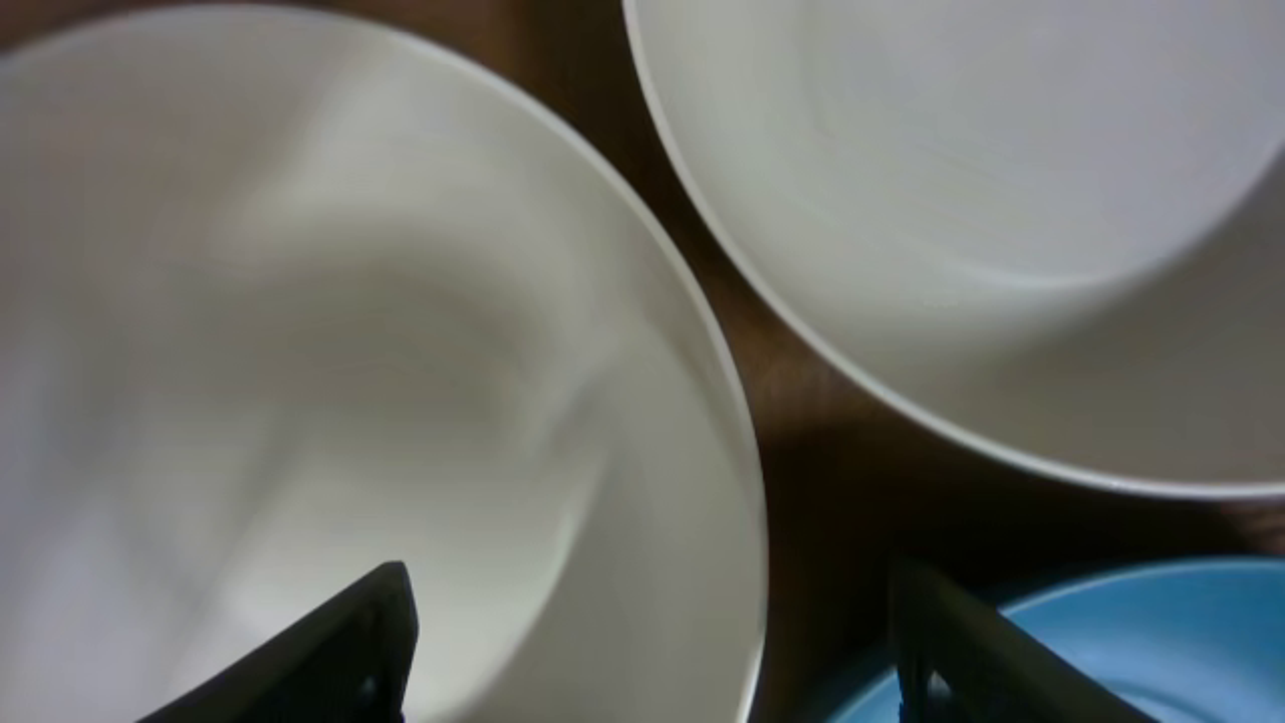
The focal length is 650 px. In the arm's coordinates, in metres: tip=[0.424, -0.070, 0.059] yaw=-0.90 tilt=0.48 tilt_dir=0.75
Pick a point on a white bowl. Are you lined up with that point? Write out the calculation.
White bowl: at (984, 179)
Where the gripper would land: (648, 521)
Error right in the picture ≈ 0.084 m
Error up in the picture ≈ 0.083 m
Picture right, in the arm's axes = (cos(yaw), sin(yaw)) = (cos(-0.90), sin(-0.90)) = (0.622, -0.783)
Picture up, in the arm's axes = (-sin(yaw), cos(yaw)) = (0.783, 0.622)
Move = error right · picture right + error up · picture up = 0.084 · (0.622, -0.783) + 0.083 · (0.783, 0.622) = (0.117, -0.014) m
Goal = tip + move = (0.424, -0.070) + (0.117, -0.014) = (0.541, -0.084) m
Distance to move = √(0.117² + (-0.014)²) = 0.118 m
Lined up (within 0.02 m)? 0.118 ≥ 0.02, so no
